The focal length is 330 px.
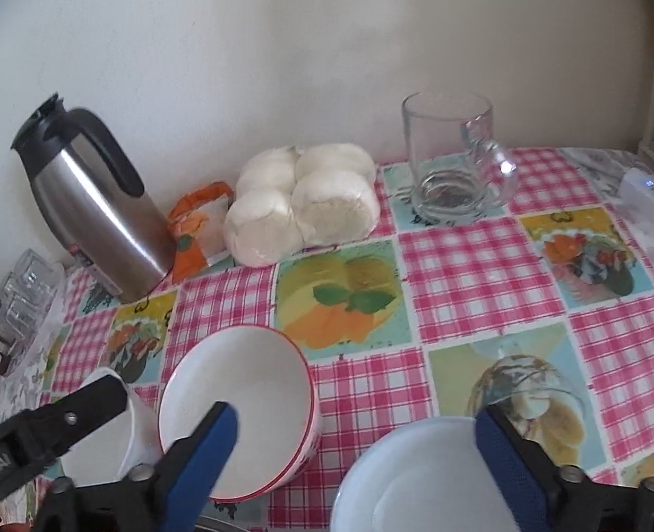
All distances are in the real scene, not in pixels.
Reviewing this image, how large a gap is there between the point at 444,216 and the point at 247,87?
0.285m

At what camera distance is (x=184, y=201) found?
0.393 m

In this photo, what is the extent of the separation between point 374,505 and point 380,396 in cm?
8.5

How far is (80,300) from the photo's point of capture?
43.0 cm

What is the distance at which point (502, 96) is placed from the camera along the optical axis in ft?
1.154

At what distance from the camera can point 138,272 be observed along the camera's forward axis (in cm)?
35.7

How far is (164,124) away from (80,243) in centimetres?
19.4

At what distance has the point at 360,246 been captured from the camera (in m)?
0.313

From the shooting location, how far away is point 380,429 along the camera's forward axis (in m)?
0.197

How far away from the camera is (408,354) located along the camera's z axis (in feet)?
0.745

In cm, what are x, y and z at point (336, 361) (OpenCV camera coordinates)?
(0.7, 7.2, 24.0)

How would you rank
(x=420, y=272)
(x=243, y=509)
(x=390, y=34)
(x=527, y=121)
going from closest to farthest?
1. (x=243, y=509)
2. (x=420, y=272)
3. (x=390, y=34)
4. (x=527, y=121)

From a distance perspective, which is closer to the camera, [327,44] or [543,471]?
[543,471]

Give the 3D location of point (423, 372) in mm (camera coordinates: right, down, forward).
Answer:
(68, 75, 215)

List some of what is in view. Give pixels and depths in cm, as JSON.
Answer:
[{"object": "pale blue bowl", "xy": [432, 524], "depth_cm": 12.8}]

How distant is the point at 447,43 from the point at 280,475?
1.477ft

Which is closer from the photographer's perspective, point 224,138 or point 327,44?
point 327,44

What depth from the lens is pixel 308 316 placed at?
274 millimetres
